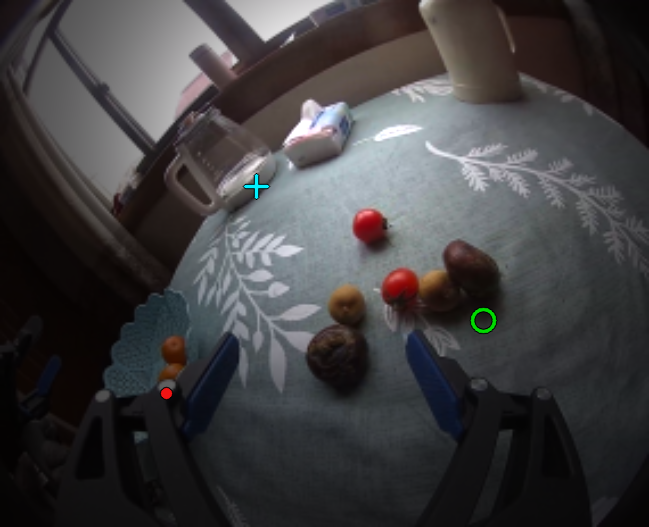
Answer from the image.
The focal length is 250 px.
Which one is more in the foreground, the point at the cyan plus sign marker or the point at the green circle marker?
It looks like the point at the green circle marker is nearer.
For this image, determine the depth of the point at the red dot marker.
About 6.2cm.
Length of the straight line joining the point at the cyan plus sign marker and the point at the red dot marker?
~42.9cm
